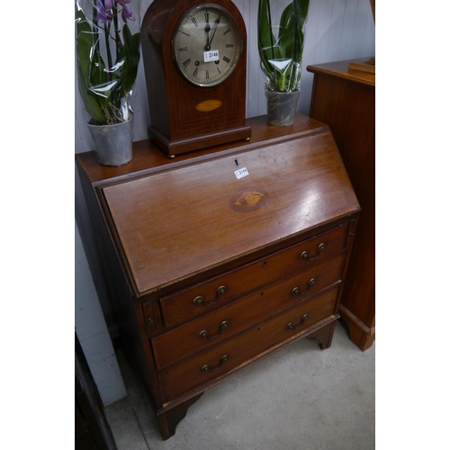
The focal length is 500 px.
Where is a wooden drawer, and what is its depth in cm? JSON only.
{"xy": [243, 312], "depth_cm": 142.6}
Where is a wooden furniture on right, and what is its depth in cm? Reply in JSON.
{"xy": [358, 160], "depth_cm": 157.8}
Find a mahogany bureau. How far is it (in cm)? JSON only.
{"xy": [222, 252], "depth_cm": 125.1}
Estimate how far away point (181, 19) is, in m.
1.178
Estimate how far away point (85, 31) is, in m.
1.153
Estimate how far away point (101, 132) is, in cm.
123.0
